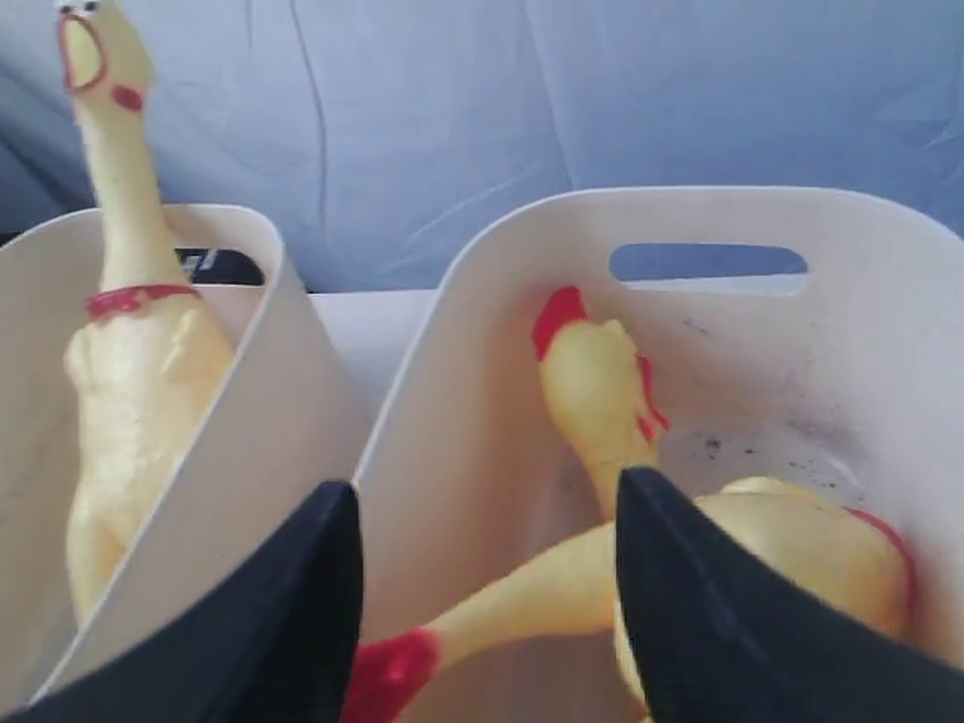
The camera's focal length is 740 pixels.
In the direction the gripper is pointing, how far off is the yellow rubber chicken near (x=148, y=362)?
20.4 centimetres
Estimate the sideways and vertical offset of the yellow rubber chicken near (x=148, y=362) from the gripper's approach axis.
14.5 centimetres left / 5.4 centimetres down
